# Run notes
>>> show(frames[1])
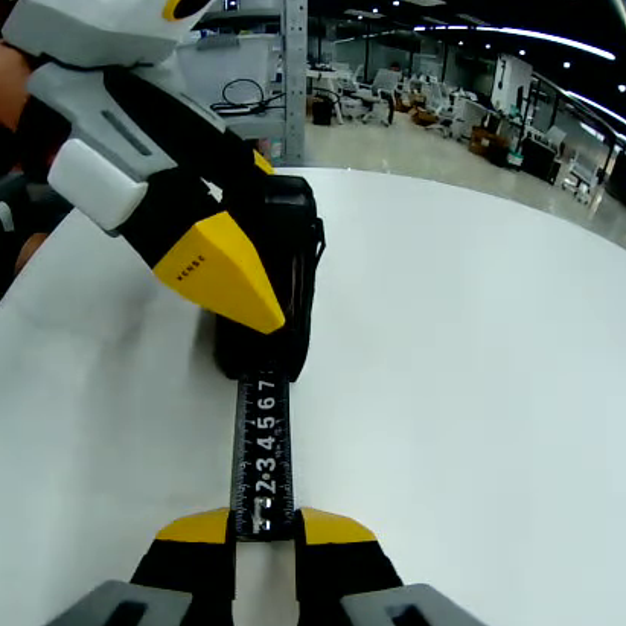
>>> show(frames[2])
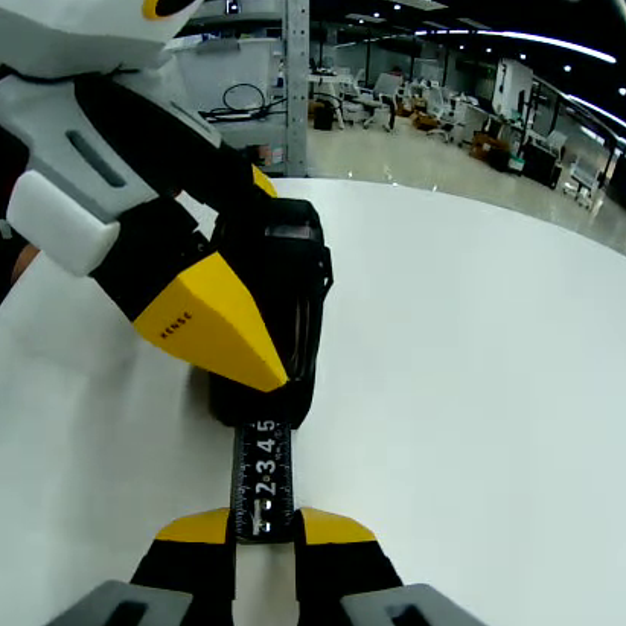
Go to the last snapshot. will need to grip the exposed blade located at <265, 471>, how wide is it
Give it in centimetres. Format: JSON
{"answer_cm": 2.3}

